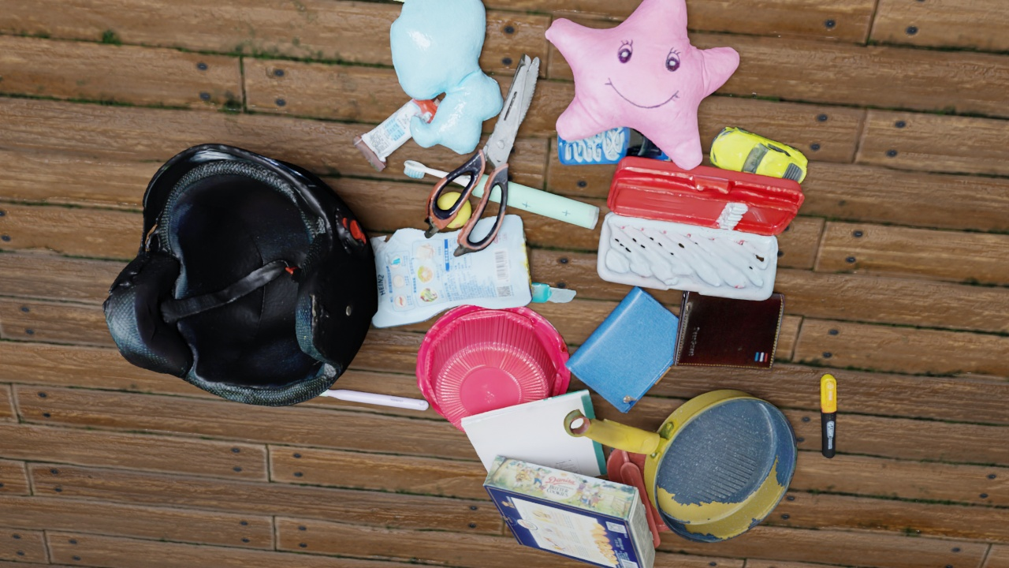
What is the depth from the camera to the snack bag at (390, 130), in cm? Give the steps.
Edge pixels: (435, 100), (371, 165)
Physical size across the view: about 9.9 cm
Size in the image = sqrt((435 - 371)^2 + (165 - 100)^2) = 91 px
Focal length: about 720 px
Distance from the camera = focal length * physical size / size in the image = 720 * 9.9 / 91 = 78.3 cm
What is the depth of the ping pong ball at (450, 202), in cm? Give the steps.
Edge pixels: (454, 191), (455, 229)
Physical size across the view: about 4.3 cm
Size in the image = sqrt((455 - 454)^2 + (229 - 191)^2) = 38 px
Distance from the camera = focal length * physical size / size in the image = 720 * 4.3 / 38 = 81.5 cm
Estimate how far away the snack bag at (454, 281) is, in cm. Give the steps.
Edge pixels: (376, 281), (527, 259)
Physical size across the view: about 17.6 cm
Size in the image = sqrt((527 - 376)^2 + (281 - 259)^2) = 153 px
Distance from the camera = focal length * physical size / size in the image = 720 * 17.6 / 153 = 82.8 cm
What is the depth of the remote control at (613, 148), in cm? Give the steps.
Edge pixels: (559, 160), (664, 153)
Physical size across the view: about 11.4 cm
Size in the image = sqrt((664 - 559)^2 + (160 - 153)^2) = 105 px
Distance from the camera = focal length * physical size / size in the image = 720 * 11.4 / 105 = 78.2 cm
